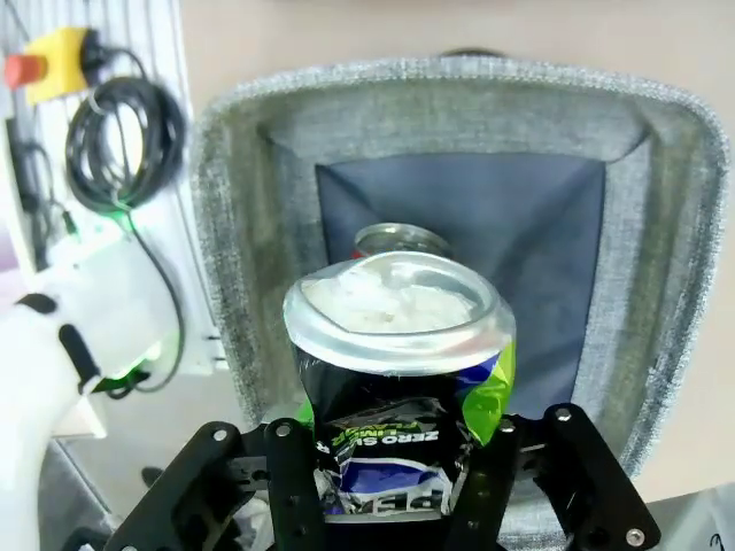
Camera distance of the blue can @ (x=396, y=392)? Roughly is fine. 11 cm.
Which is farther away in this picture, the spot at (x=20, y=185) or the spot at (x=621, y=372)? The spot at (x=20, y=185).
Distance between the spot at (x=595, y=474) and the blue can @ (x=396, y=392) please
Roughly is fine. 5 cm.
